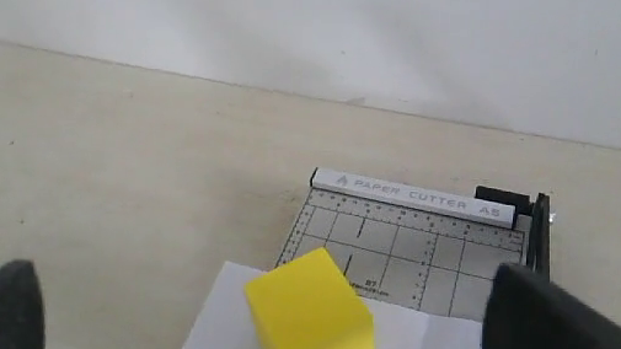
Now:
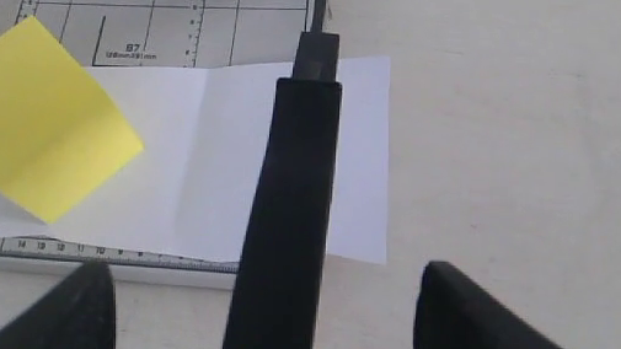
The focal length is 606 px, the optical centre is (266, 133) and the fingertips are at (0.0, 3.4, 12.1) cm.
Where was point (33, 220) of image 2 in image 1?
out of view
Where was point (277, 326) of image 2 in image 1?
out of view
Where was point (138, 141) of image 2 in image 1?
out of view
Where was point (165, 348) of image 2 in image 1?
out of view
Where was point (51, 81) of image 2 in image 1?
[333, 297]
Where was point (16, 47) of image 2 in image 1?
[311, 267]
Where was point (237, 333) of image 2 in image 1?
out of view
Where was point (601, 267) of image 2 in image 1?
out of view
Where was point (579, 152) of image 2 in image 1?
out of view
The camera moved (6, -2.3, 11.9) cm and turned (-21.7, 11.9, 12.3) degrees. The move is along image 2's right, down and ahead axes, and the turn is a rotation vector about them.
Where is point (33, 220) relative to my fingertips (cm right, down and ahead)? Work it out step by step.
Same point in image 1: out of view, so can't triangulate
Estimated depth ~ 30.4 cm
Right of the camera = (x - centre x) * depth / focal length = (33 - 266) * 30.4 / 606 = -11.7 cm
Down from the camera = (y - centre y) * depth / focal length = (220 - 133) * 30.4 / 606 = 4.4 cm
Offset = (right, down, depth) - fingertips = (-11.7, 4.4, 30.4) - (0.0, 3.4, 12.1) = (-11.7, 1.0, 18.3) cm
If I closed now, would that point be between the fingertips? no
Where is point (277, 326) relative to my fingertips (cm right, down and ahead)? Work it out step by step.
Same point in image 1: out of view, so can't triangulate
Estimated depth ~ 12.1 cm
Right of the camera = (x - centre x) * depth / focal length = (277 - 266) * 12.1 / 606 = 0.2 cm
Down from the camera = (y - centre y) * depth / focal length = (326 - 133) * 12.1 / 606 = 3.9 cm
Offset = (right, down, depth) - fingertips = (0.2, 3.9, 12.1) - (0.0, 3.4, 12.1) = (0.2, 0.5, 0.0) cm
If I closed now, would that point be between the fingertips? yes
